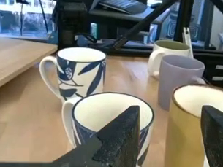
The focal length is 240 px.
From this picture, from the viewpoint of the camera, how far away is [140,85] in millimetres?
583

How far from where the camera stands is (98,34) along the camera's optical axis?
126.2 cm

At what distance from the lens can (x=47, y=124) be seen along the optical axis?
1.368 feet

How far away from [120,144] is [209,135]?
4.1cm

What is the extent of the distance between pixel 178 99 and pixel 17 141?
0.803 feet

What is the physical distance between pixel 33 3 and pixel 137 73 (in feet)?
3.174

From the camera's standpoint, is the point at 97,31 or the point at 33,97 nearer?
the point at 33,97

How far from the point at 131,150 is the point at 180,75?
362mm

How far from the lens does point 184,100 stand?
284 mm

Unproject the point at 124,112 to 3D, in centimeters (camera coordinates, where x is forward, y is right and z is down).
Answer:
(9.7, 0.6, 1.2)

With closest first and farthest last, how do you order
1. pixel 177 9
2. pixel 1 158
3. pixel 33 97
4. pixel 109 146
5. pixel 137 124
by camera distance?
1. pixel 109 146
2. pixel 137 124
3. pixel 1 158
4. pixel 33 97
5. pixel 177 9

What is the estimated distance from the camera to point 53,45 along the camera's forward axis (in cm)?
67.4

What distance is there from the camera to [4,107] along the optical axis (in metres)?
0.456

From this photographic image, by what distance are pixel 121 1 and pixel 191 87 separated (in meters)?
1.138

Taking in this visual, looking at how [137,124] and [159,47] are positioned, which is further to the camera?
[159,47]

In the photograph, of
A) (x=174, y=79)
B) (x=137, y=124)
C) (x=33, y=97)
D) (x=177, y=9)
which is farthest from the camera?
(x=177, y=9)

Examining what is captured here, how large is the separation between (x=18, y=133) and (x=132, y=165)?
0.341 meters

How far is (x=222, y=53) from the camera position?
85.1 centimetres

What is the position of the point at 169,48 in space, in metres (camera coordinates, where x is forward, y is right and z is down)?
(0.605, 0.155, -0.092)

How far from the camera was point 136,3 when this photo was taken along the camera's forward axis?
4.701 feet

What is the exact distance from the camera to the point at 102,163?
0.059 m

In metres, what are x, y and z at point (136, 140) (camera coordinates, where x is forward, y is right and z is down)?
(0.092, 0.010, 0.022)

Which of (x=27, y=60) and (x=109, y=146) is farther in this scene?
(x=27, y=60)
